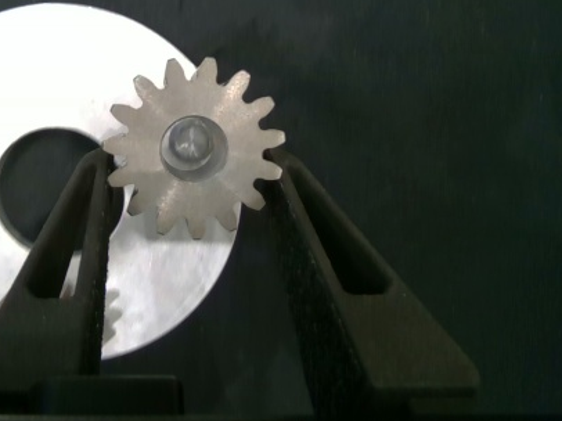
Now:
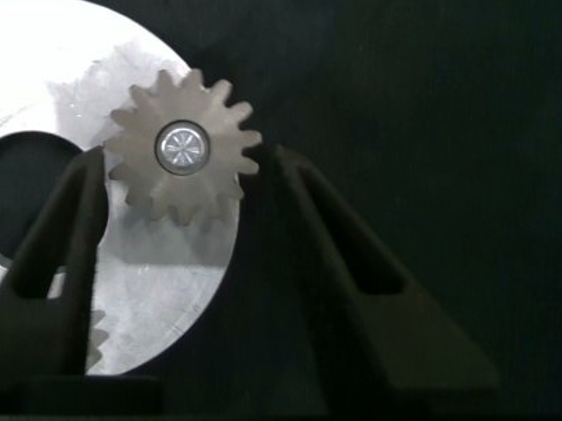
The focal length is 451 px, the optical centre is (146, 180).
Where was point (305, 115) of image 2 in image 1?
[305, 114]
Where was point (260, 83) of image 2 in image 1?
[264, 84]
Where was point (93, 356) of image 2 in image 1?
[107, 336]
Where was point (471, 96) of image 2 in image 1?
[458, 98]
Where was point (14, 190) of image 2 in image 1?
[39, 179]
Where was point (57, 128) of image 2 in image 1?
[80, 123]
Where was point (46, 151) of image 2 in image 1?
[69, 144]
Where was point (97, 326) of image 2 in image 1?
[111, 306]
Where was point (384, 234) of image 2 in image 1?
[377, 225]
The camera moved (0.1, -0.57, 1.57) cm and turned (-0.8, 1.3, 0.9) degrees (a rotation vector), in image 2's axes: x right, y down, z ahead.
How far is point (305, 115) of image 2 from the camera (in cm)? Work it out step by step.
Match in image 1: (305, 114)
Lens distortion: small
Corrected for the turn = (305, 114) rotated by (0.8, -1.3, -0.9) degrees = (293, 106)
Parallax in x = 293 - 305 = -12 px
Pixels from centre = 293 - 146 = 147 px
Depth = (focal length * move right - pixels from centre * move ahead) / parallax = (451 * 0.1 - 147 * 1.57) / (-12) = (45.1 - 230.79) / (-12) = -185.69 / (-12) = 15.5 cm
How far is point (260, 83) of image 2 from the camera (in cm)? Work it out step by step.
Match in image 1: (264, 84)
Lens distortion: small
Corrected for the turn = (264, 84) rotated by (0.8, -1.3, -0.9) degrees = (252, 76)
Parallax in x = 252 - 260 = -8 px, too small to triangulate
Depth ~ 14.9 cm
